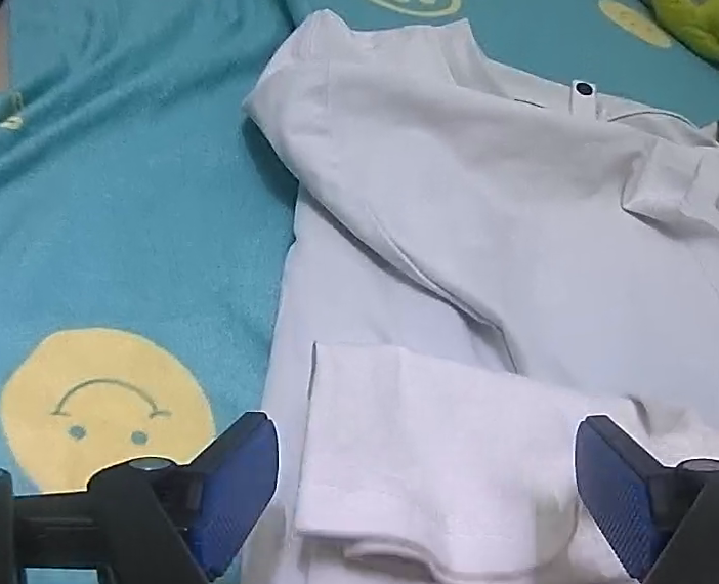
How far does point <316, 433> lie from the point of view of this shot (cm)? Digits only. 18.5
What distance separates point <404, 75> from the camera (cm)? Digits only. 30.2
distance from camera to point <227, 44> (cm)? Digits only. 39.5
